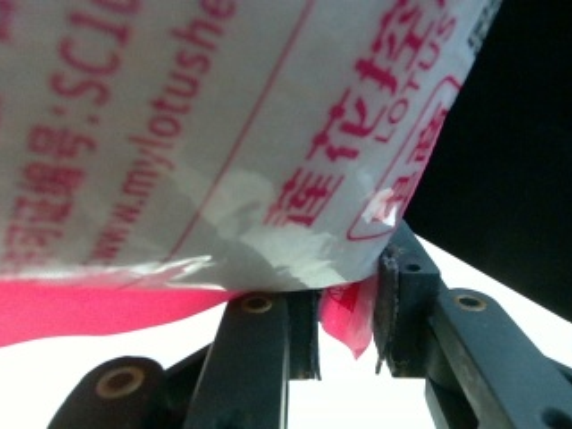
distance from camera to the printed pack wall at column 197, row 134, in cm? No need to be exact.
~5 centimeters.
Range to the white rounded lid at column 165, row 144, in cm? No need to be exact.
I don't see any white rounded lid in this image.
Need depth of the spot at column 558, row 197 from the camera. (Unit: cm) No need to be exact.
~25 centimeters.
